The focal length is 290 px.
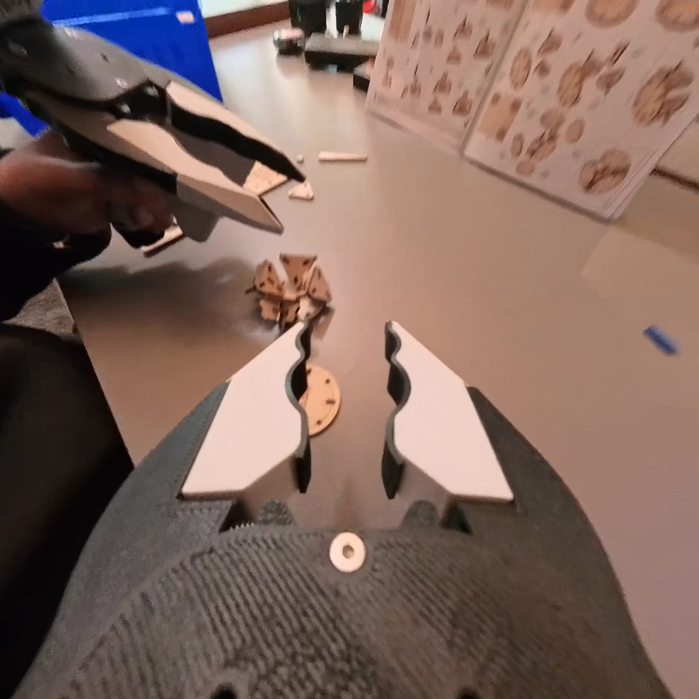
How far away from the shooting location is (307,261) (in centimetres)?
24.5

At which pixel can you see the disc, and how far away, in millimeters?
(321,401), 207 millimeters

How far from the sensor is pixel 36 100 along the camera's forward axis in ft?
0.487

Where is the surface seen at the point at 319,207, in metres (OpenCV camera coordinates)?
(-0.033, -0.156, 0.322)

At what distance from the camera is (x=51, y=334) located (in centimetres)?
24.2

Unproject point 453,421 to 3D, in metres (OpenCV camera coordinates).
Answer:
(0.028, 0.020, 0.080)

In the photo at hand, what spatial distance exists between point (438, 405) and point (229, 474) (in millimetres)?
58

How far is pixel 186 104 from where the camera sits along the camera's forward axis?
19.8 cm

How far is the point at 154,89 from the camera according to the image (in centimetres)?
19.4

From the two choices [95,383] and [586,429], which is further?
[95,383]

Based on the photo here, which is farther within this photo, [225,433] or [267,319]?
[267,319]

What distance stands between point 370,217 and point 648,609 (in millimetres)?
344

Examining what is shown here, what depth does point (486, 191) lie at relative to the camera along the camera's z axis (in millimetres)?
331

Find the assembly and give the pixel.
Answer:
[291,287]

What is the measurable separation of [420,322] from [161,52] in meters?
0.488

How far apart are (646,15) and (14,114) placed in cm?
69.4

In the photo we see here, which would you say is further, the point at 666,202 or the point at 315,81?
the point at 315,81

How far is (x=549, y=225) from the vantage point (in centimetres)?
30.0

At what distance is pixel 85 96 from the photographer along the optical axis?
0.514ft
